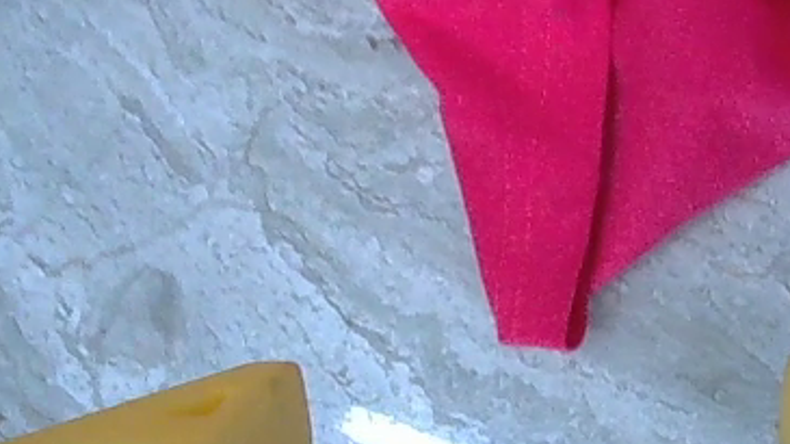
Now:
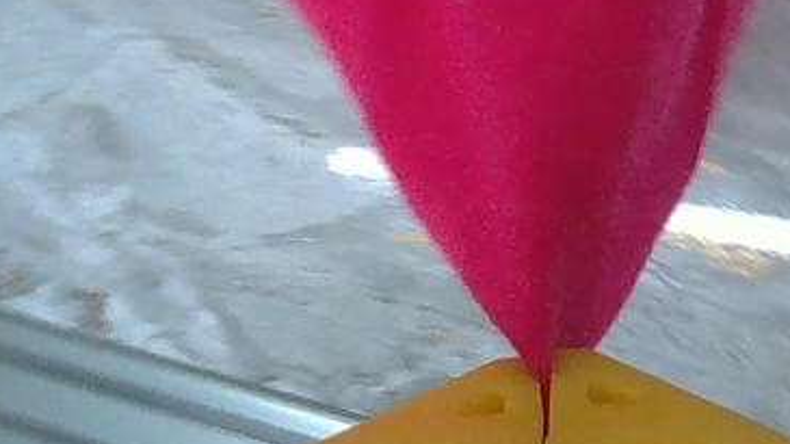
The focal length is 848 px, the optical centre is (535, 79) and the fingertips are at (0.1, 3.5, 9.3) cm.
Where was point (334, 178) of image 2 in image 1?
[412, 412]
